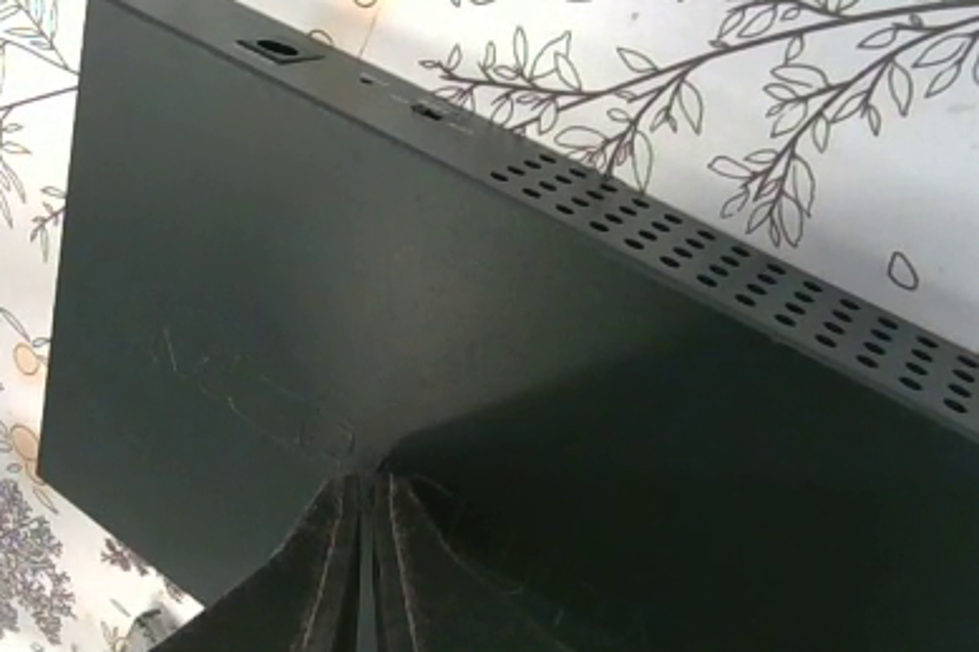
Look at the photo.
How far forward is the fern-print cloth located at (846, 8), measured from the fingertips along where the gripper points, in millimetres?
about 29 millimetres
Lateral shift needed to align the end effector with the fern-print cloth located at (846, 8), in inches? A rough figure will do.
2 inches to the right
